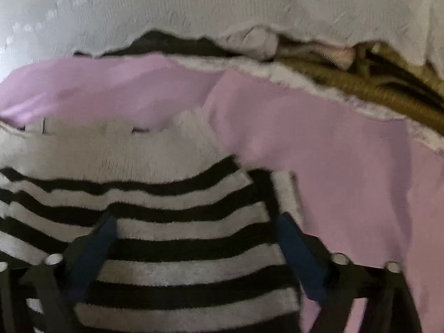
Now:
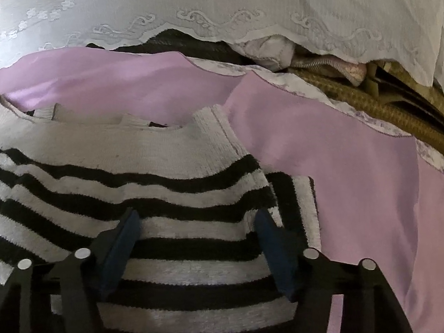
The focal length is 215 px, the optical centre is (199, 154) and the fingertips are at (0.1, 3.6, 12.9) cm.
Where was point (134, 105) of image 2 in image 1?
[120, 112]
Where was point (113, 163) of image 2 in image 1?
[98, 172]
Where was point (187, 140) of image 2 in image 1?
[168, 144]
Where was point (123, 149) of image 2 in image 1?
[106, 158]
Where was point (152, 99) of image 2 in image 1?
[137, 104]
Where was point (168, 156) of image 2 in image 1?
[149, 161]
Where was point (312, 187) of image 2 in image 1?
[294, 181]
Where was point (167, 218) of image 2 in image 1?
[146, 221]
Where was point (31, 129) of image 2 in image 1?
[23, 145]
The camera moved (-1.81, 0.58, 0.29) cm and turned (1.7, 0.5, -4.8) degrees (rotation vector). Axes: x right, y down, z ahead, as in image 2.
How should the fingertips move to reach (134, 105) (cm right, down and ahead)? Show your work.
Same point in image 1: (120, 112)
Lens distortion: too large to triangulate
Depth by eye ≈ 23.5 cm
Right of the camera ≈ -7.5 cm
Down from the camera ≈ -5.7 cm
Offset = (right, down, depth) - fingertips = (-7.5, -5.7, 23.5) - (0.1, 3.6, 12.9) = (-7.6, -9.3, 10.6) cm
Would the fingertips close on that exact spot? no
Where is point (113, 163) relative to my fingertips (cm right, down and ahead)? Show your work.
Same point in image 1: (98, 172)
Lens distortion: too large to triangulate
Depth by eye ≈ 16.2 cm
Right of the camera ≈ -6.8 cm
Down from the camera ≈ 0.7 cm
Offset = (right, down, depth) - fingertips = (-6.8, 0.7, 16.2) - (0.1, 3.6, 12.9) = (-6.9, -2.9, 3.3) cm
Would the fingertips close on that exact spot? no
